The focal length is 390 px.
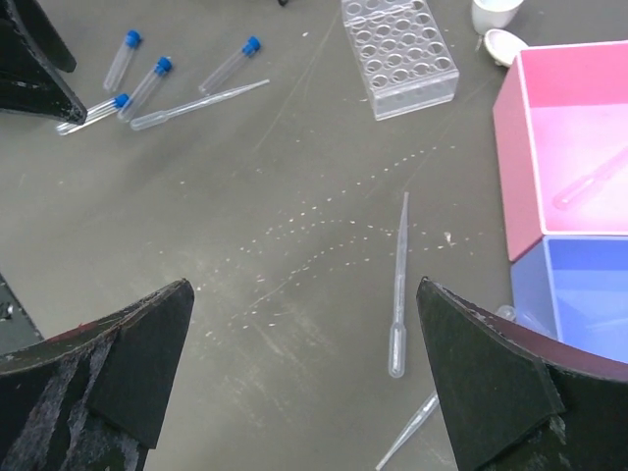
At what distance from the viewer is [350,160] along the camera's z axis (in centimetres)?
35.9

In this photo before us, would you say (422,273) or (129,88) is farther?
(129,88)

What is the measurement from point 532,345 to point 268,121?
0.348 m

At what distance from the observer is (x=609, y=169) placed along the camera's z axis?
0.314 m

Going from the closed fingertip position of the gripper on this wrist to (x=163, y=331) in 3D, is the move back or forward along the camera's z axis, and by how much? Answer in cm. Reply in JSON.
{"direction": "back", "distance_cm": 2.8}

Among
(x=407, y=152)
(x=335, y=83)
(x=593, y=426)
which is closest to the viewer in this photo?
(x=593, y=426)

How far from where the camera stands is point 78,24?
1.594 ft

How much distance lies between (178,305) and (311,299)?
195mm

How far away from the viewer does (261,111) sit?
1.294ft

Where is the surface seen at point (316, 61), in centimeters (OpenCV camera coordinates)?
(0.3, -18.8, 40.5)

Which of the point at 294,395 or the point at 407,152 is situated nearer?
the point at 294,395

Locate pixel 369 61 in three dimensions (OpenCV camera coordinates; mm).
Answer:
(51, -164, 354)

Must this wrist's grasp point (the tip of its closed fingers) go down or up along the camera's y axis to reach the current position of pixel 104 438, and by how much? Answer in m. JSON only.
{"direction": "down", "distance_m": 0.026}

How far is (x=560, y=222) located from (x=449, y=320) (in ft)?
0.817

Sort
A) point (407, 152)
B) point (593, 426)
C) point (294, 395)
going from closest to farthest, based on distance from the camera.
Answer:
point (593, 426), point (294, 395), point (407, 152)

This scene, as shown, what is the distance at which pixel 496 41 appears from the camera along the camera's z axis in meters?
0.358

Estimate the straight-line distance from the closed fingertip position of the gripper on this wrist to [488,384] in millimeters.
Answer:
75

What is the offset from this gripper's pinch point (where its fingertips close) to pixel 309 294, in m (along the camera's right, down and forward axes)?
(0.000, 0.027, 0.174)

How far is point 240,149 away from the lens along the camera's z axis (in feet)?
1.256

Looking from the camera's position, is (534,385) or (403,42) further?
(403,42)

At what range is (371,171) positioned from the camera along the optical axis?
13.85 inches

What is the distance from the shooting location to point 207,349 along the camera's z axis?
32.2cm

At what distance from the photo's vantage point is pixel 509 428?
83mm

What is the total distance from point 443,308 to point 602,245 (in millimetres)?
186

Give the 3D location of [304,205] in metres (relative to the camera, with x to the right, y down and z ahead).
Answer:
(-0.008, -0.030, 0.352)

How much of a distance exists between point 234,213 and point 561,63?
11.66 inches

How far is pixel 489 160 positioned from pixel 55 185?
437 millimetres
